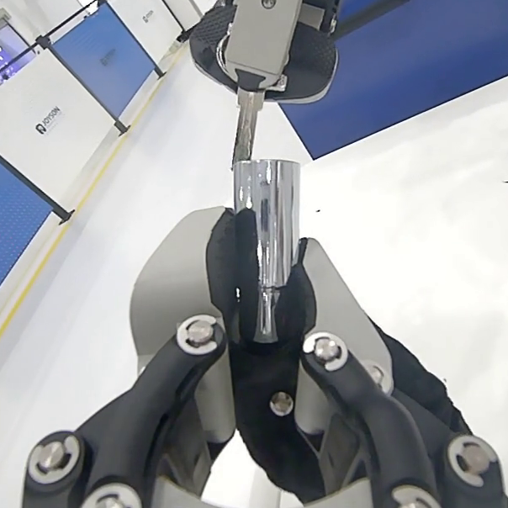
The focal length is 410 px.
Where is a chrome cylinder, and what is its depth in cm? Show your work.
Location: (266, 185)
Edge pixels: (266, 160), (266, 342)
Size in pixels = 342 - 160 = 182 px
Actual size ~ 5.2 cm
Distance = focal length * actual size / size in pixels = 410 * 5.2 / 182 = 11.7 cm
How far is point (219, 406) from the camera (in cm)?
9.0
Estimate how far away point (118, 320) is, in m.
1.898
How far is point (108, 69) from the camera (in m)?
4.403
